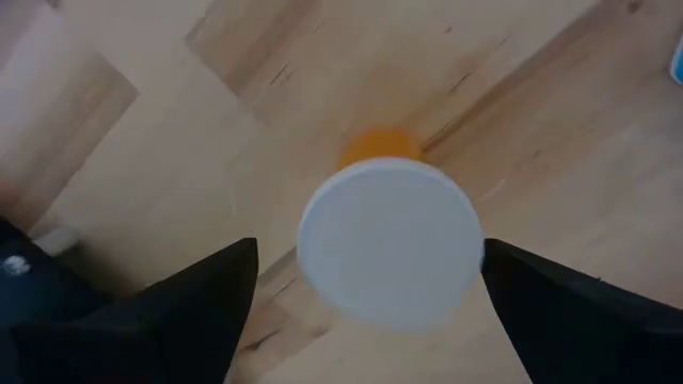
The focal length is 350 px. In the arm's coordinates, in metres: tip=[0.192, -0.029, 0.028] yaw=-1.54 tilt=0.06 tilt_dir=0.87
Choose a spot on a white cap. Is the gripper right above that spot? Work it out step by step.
White cap: pixel (392, 236)
Where the gripper would land: (375, 255)
Gap right in the picture ≈ 0.003 m
Gap up in the picture ≈ 0.017 m
Picture right, in the arm's axes = (cos(yaw), sin(yaw)) = (cos(-1.54), sin(-1.54)) = (0.031, -1.000)
Picture up, in the arm's axes = (-sin(yaw), cos(yaw)) = (1.000, 0.031)
Move = gap right × picture right + gap up × picture up = 0.003 × (0.031, -1.000) + 0.017 × (1.000, 0.031) = (0.017, -0.002) m
New position = tip + move = (0.192, -0.029) + (0.017, -0.002) = (0.209, -0.031) m
Distance to move = √(0.017² + (-0.002)²) = 0.017 m
Lined up (within 0.02 m)? 0.017 < 0.02, so yes
